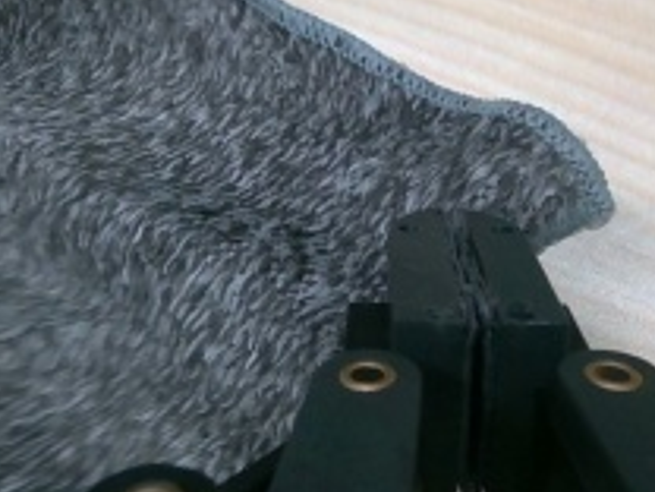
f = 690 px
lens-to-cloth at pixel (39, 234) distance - 16.8 centimeters
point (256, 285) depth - 13.9 centimeters
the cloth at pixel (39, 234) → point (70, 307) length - 2.5 centimeters
